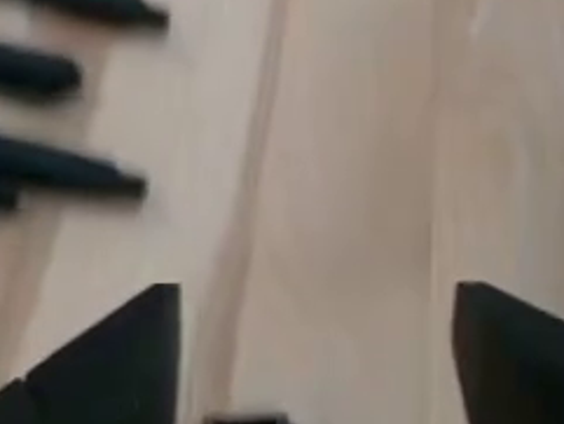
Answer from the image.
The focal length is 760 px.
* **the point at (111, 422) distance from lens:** 2.8 inches
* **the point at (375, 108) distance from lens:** 8.5 inches
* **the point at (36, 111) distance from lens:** 7.6 inches
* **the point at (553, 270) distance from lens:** 8.0 inches
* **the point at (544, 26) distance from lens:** 9.6 inches
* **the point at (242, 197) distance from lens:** 7.6 inches
